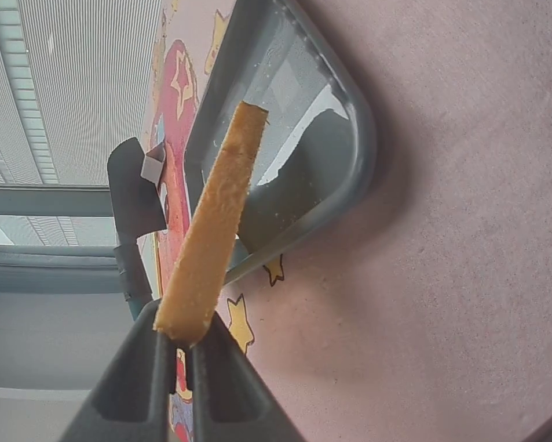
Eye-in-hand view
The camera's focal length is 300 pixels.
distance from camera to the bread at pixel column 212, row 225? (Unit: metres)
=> about 0.076 meters
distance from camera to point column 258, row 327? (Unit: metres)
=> about 0.154 meters
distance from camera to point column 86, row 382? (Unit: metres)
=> about 2.911 meters
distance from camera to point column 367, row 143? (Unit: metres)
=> about 0.071 meters
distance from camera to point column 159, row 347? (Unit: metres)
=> about 0.066 meters
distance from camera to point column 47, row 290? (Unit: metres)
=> about 2.718 meters
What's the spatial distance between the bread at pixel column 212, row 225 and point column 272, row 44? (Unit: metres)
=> about 0.085 meters
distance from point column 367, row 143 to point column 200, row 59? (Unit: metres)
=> about 0.194 meters
